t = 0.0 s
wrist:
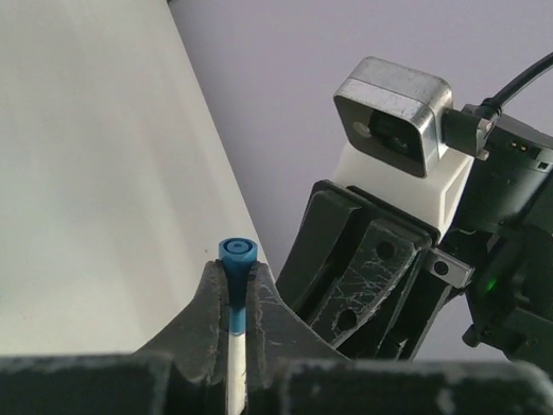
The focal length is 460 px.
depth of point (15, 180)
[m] 0.350
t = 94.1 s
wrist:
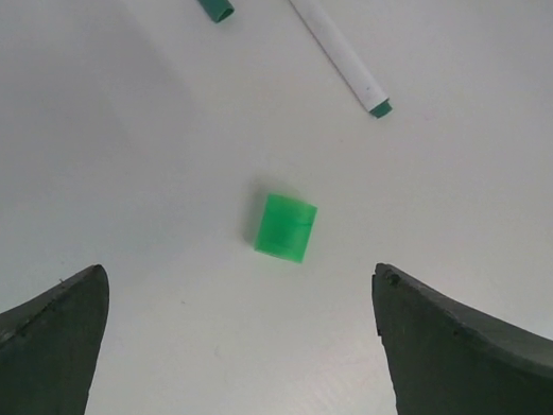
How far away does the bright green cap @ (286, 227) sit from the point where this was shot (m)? 0.231
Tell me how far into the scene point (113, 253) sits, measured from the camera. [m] 0.222
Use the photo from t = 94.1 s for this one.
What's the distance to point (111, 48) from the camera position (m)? 0.231
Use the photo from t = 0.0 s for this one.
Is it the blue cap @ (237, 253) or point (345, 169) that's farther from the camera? point (345, 169)
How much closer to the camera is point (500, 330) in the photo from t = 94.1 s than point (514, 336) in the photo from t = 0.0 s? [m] 0.167
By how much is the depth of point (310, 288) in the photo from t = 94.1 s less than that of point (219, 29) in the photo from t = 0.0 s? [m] 0.545
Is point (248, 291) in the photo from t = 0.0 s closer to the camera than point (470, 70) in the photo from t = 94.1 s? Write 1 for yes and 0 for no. 1
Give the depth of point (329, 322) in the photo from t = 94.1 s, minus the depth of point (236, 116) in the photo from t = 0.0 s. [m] -0.536
